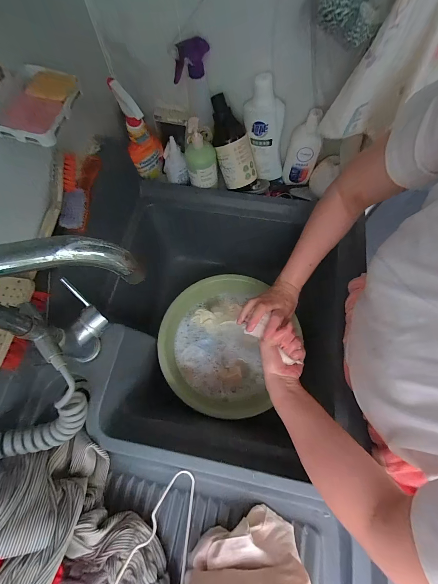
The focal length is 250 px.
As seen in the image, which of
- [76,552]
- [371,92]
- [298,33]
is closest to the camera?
[76,552]

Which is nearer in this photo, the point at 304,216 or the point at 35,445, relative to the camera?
the point at 35,445

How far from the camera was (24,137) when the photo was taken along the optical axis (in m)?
0.339

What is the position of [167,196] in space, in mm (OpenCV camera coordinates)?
(-138, -255, 671)

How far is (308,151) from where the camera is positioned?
1.968ft

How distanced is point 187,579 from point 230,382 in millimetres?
355

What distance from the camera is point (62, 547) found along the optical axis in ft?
0.982

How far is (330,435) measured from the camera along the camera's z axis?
355 millimetres

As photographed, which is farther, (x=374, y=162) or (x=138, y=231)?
(x=138, y=231)

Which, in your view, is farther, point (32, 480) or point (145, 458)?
point (145, 458)

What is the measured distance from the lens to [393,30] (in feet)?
1.160

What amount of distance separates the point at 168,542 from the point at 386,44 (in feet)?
2.608

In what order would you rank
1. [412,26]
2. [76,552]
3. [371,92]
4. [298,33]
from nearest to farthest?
[76,552] → [412,26] → [371,92] → [298,33]

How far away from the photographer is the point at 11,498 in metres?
0.302

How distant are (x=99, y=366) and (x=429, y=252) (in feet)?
1.602

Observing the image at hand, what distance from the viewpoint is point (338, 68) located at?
50.9 centimetres

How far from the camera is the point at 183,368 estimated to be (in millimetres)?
657

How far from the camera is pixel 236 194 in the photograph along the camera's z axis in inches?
25.97

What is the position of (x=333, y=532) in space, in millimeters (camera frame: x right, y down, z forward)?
(170, 356, 372)

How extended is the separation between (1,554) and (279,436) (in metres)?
0.420

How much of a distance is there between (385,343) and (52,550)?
1.478 feet

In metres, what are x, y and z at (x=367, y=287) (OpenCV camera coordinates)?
(0.197, -0.005, 0.334)

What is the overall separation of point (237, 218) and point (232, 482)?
56.1cm
